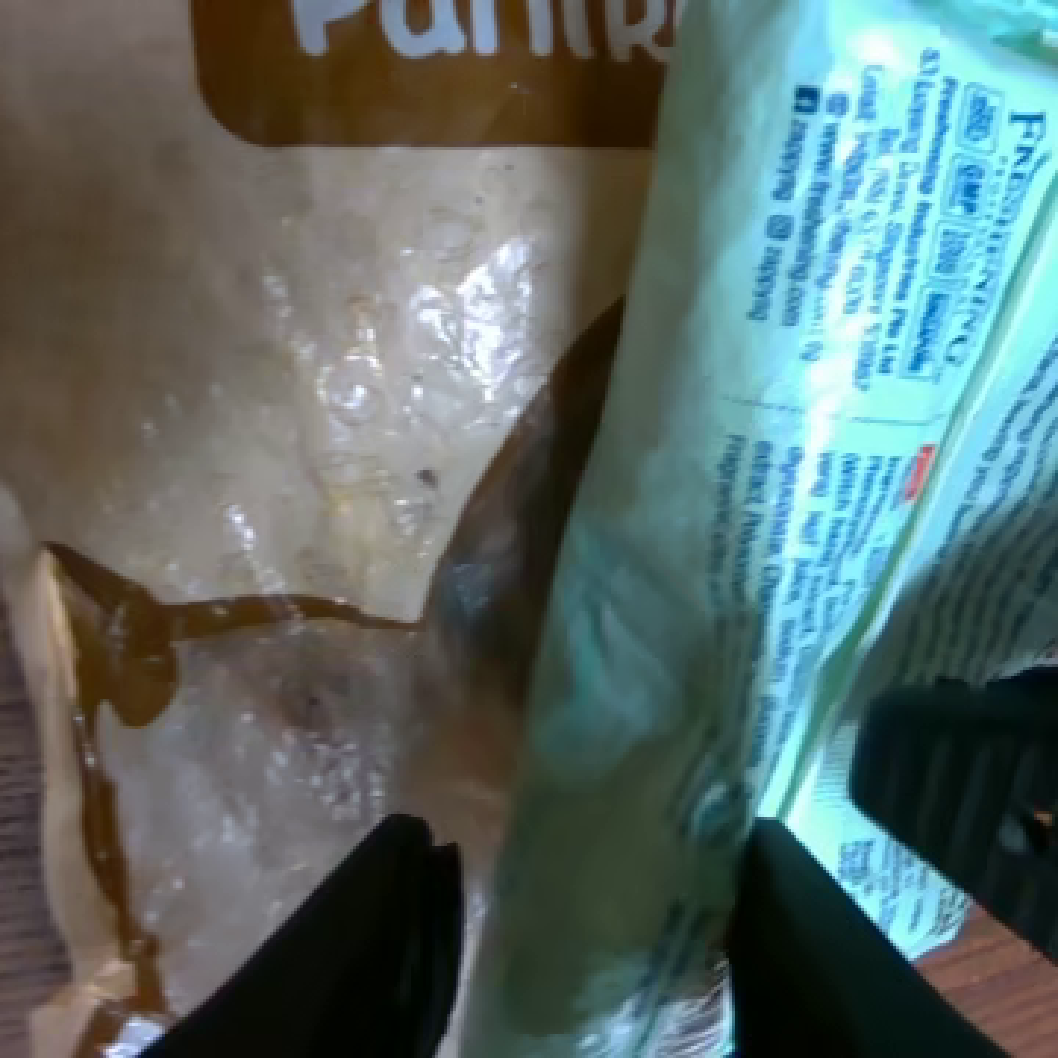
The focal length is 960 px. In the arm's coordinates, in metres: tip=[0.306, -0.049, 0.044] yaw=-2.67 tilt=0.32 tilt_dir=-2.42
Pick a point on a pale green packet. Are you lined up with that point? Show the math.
Pale green packet: at (947, 216)
Going straight down, the gripper lands at: (557, 869)
Offset right in the picture ≈ 0.033 m
Offset up in the picture ≈ 0.062 m
Picture right, in the arm's axes = (cos(yaw), sin(yaw)) = (cos(-2.67), sin(-2.67)) = (-0.891, -0.454)
Picture up, in the arm's axes = (-sin(yaw), cos(yaw)) = (0.454, -0.891)
Move = offset right × picture right + offset up × picture up = 0.033 × (-0.891, -0.454) + 0.062 × (0.454, -0.891) = (-0.001, -0.070) m
Goal = tip + move = (0.306, -0.049) + (-0.001, -0.070) = (0.305, -0.119) m
Length of the move = √((-0.001)² + (-0.070)²) = 0.070 m
Lined up (within 0.02 m)? 0.070 ≥ 0.02, so no
